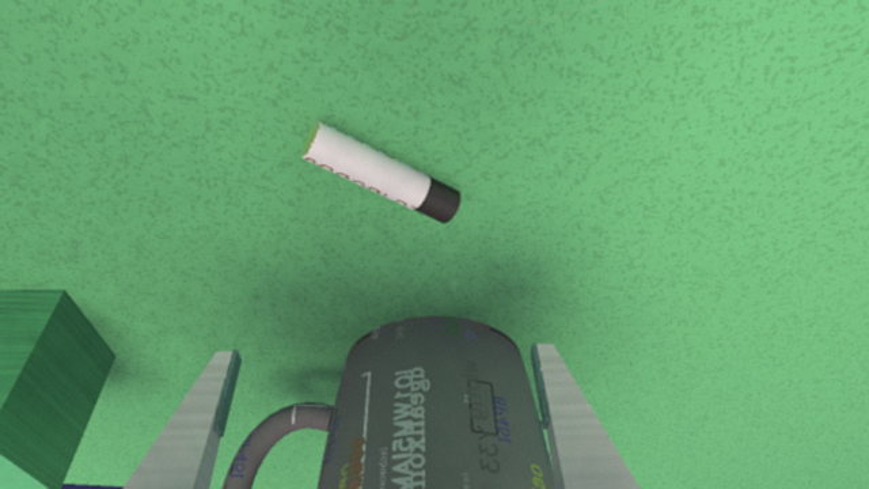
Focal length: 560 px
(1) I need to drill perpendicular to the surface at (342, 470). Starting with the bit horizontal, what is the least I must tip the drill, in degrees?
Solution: ~4 deg
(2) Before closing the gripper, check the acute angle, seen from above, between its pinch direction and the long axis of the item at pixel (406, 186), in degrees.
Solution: ~34 deg
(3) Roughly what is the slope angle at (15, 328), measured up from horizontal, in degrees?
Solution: ~90 deg
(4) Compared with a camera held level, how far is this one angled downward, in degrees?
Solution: ~42 deg
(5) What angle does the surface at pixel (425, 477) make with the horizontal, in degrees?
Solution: ~87 deg
